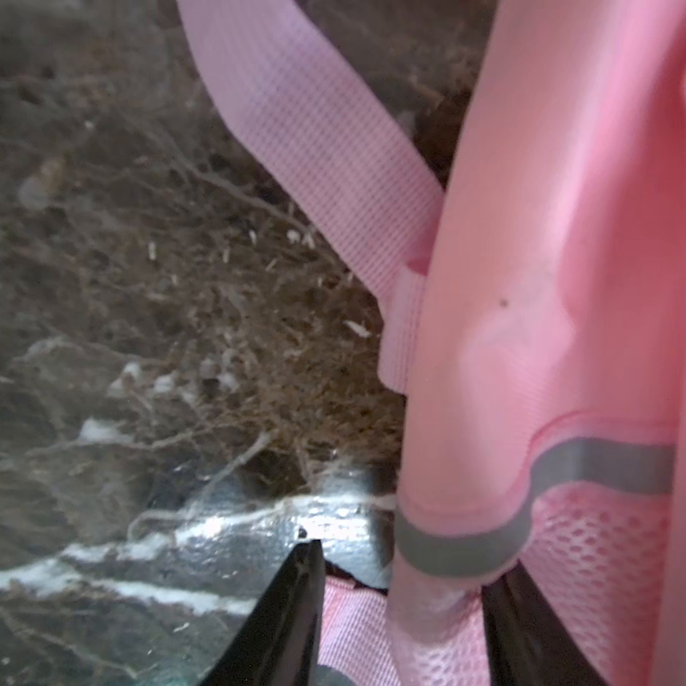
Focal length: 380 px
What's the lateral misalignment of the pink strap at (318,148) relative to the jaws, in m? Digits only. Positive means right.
-0.018
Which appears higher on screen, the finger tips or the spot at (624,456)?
the spot at (624,456)
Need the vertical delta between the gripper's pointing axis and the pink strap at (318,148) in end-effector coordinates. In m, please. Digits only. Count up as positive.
+0.085
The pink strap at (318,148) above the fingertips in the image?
yes
